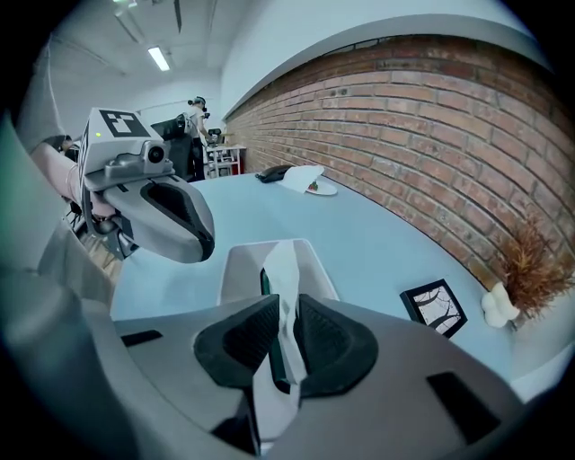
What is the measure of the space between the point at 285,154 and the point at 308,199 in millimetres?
762

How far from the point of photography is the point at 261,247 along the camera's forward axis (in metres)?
0.192

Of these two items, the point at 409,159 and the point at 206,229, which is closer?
the point at 206,229

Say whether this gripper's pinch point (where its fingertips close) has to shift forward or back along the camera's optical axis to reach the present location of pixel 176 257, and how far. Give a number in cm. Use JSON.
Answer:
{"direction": "back", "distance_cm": 2.2}

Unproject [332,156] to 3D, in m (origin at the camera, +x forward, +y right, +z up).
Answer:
(0.636, 0.224, 0.375)

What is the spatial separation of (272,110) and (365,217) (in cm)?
126.6

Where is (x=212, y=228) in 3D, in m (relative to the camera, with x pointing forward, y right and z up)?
(0.110, -0.068, 0.001)

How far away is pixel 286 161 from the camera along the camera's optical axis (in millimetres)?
1037

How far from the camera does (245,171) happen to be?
7.368ft

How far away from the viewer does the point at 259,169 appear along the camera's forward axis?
5.350 ft

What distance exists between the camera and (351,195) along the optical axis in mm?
529

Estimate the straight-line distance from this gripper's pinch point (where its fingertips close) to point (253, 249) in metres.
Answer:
0.097

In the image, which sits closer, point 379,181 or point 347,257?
point 347,257

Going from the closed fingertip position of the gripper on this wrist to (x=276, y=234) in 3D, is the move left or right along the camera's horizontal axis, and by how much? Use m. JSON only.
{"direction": "left", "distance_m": 0.023}

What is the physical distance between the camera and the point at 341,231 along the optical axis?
0.332 metres

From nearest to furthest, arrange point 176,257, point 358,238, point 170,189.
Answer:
1. point 176,257
2. point 170,189
3. point 358,238

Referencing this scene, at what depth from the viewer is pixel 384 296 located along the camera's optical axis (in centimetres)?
19.3

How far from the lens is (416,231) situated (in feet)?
1.195

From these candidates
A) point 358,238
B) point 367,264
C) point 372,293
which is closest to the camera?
point 372,293

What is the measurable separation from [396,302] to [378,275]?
0.199 ft

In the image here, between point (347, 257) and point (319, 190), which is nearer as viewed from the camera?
point (347, 257)

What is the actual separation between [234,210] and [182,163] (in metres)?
1.022

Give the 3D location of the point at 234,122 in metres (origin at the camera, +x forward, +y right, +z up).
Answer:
(2.312, -1.150, 2.248)

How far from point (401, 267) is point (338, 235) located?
0.163m

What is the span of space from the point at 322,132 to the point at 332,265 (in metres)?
0.719

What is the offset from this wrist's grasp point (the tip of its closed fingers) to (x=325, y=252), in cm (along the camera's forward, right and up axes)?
(16.6, 8.1, 0.6)

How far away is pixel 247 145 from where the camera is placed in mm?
1863
